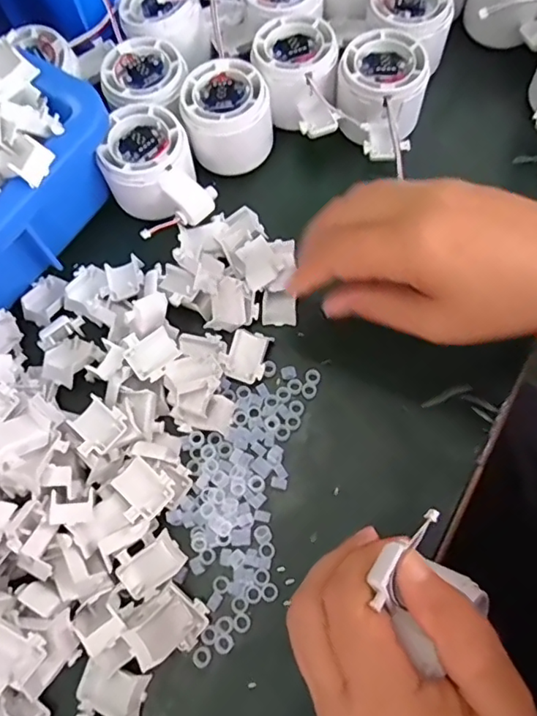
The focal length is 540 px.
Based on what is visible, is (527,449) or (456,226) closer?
(456,226)

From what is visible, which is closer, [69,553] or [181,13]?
[69,553]

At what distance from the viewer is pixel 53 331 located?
0.328 m

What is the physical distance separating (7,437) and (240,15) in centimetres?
33.5

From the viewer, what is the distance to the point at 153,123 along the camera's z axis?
34.8 cm

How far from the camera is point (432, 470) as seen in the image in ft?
1.015

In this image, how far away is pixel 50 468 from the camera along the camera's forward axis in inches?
11.09

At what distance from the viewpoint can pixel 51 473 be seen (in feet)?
0.923

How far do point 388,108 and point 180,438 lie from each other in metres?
0.246

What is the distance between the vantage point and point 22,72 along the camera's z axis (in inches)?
12.23

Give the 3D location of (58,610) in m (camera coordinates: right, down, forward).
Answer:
(-0.105, 0.126, 0.273)

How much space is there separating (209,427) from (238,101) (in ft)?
0.686

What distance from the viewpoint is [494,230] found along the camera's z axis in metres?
0.238

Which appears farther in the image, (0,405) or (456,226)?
(0,405)

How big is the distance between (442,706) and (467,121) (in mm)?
370

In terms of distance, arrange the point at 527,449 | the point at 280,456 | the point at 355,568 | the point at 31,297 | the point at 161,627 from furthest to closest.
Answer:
the point at 527,449, the point at 31,297, the point at 280,456, the point at 161,627, the point at 355,568

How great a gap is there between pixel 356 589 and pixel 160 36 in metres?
0.364

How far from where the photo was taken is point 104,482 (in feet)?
0.990

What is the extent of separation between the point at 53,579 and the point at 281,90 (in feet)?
1.076

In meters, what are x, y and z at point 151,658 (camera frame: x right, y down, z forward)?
(-0.057, 0.145, 0.264)

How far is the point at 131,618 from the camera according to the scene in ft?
0.925

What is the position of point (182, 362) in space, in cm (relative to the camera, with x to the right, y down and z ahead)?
(-5.0, 0.3, 31.9)

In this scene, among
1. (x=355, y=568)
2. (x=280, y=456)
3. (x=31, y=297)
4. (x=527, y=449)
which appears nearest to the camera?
(x=355, y=568)
